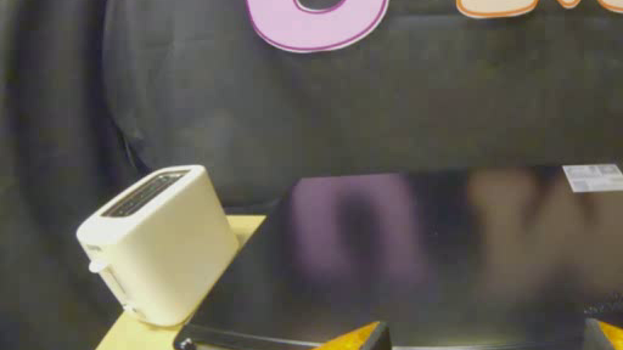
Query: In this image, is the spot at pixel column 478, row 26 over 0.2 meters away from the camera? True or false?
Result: True
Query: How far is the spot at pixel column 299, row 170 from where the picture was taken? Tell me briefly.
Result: About 0.72 meters.
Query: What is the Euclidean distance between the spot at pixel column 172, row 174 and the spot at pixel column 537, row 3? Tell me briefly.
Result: Around 0.60 meters, point to point.
